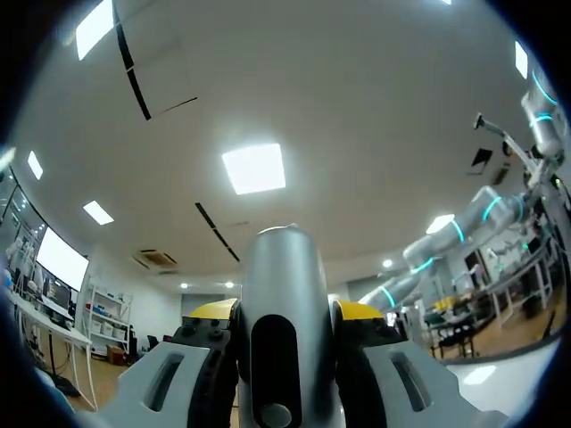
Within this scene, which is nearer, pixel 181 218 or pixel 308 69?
pixel 308 69

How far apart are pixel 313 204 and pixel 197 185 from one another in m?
1.52

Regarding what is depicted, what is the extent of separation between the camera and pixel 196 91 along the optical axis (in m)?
1.18

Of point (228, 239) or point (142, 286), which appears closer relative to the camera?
point (228, 239)

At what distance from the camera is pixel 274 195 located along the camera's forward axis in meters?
2.34

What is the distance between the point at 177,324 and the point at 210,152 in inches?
215.28

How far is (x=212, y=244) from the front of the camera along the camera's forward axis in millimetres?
3068

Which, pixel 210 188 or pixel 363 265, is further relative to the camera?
pixel 363 265

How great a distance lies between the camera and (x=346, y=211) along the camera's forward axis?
273.7 cm

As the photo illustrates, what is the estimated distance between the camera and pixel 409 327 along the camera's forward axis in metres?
1.55

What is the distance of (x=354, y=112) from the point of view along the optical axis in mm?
1521

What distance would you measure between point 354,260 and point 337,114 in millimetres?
3411

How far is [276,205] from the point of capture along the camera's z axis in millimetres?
2479

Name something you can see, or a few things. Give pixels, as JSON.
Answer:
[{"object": "probe", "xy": [284, 294]}]

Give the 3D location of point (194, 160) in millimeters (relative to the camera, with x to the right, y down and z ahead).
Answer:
(-1024, -641, 1760)

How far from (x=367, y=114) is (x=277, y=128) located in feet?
2.96

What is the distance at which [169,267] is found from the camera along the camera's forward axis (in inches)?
145.03

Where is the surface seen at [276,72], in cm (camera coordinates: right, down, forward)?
(-11.3, -119.8, 117.7)
